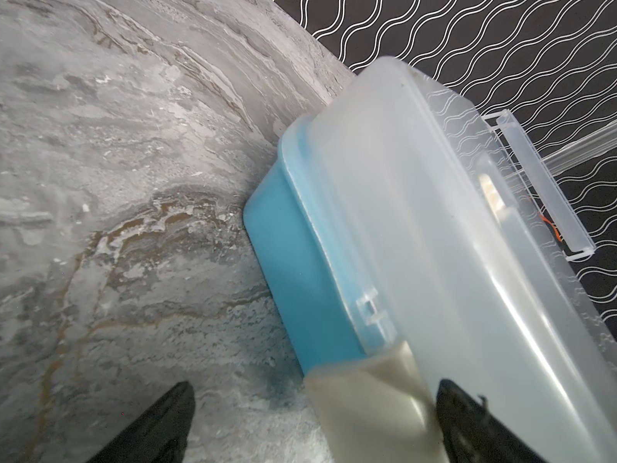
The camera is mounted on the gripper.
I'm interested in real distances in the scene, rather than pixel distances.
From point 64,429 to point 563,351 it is 0.185 m.
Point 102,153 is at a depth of 0.145 m.
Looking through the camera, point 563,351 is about 0.092 m away.
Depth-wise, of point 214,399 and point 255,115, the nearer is point 214,399.
